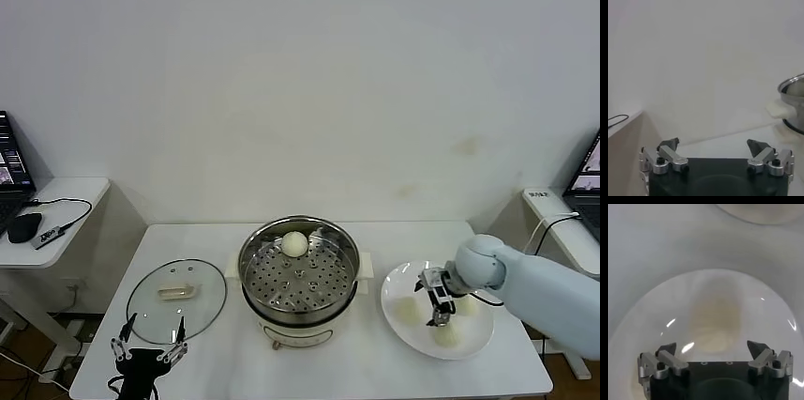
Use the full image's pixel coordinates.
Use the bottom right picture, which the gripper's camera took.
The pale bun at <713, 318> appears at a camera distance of 27.9 cm.
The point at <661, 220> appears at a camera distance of 26.6 cm.
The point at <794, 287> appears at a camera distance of 32.3 cm.
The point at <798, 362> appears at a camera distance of 30.2 cm.
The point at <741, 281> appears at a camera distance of 27.2 cm.
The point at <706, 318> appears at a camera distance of 27.6 cm.
